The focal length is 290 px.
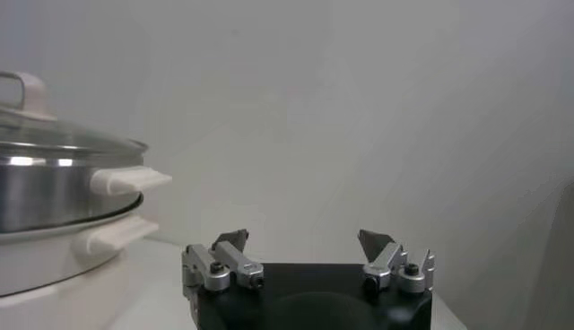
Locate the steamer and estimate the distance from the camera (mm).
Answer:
(54, 193), 254 mm

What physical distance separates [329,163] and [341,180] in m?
0.043

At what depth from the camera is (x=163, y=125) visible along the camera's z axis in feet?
2.056

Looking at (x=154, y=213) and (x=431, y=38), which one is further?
(x=154, y=213)

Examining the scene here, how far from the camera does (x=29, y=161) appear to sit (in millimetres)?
238

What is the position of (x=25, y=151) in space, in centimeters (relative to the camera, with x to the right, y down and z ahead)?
(-21.5, -1.2, 23.6)

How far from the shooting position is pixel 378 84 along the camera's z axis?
59.6cm

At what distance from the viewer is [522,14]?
57.2cm

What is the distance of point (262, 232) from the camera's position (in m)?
0.633

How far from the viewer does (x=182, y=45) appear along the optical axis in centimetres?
61.2

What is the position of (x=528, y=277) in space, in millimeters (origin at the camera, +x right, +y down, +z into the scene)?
(498, 232, 609)

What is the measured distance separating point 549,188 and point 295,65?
575 millimetres

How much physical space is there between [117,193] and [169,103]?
15.13 inches

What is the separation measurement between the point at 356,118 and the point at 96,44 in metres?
0.574

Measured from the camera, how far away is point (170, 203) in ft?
2.096

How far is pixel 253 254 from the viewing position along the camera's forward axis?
635mm
